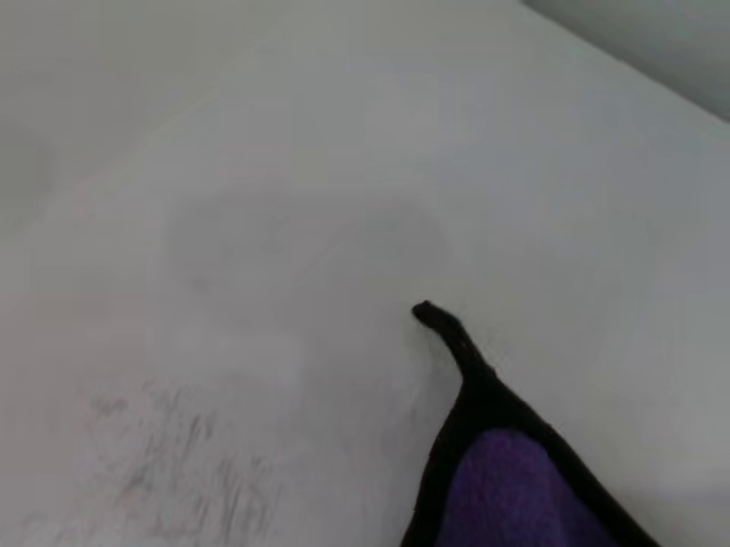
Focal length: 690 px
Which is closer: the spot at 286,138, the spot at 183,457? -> the spot at 183,457
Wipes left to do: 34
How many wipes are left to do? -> There are 34 wipes left to do.
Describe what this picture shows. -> A corner of purple fabric with black edging and a small black tab at its tip is seen against a pale, scuffed surface.
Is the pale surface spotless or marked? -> It is marked, with dark scuffs at the lower left.
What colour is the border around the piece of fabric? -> The border is black.
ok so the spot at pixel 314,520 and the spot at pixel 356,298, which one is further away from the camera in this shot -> the spot at pixel 356,298
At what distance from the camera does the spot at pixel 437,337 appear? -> about 263 millimetres
